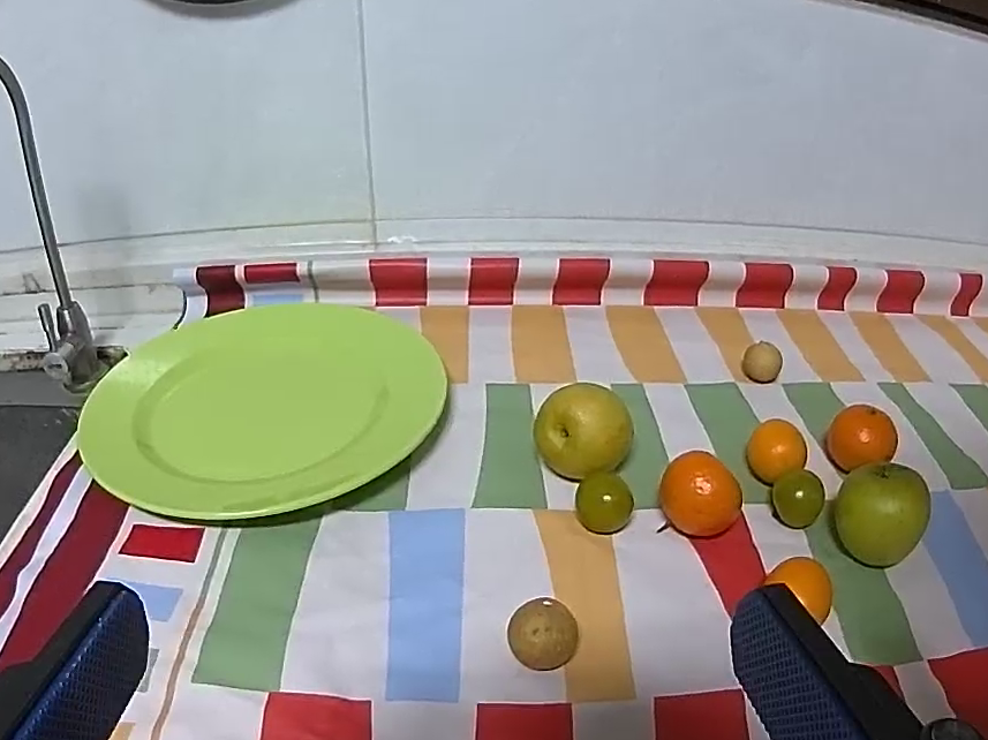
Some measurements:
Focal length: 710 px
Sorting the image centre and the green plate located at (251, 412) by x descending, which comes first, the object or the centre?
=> the centre
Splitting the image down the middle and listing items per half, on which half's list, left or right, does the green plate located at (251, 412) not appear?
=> right
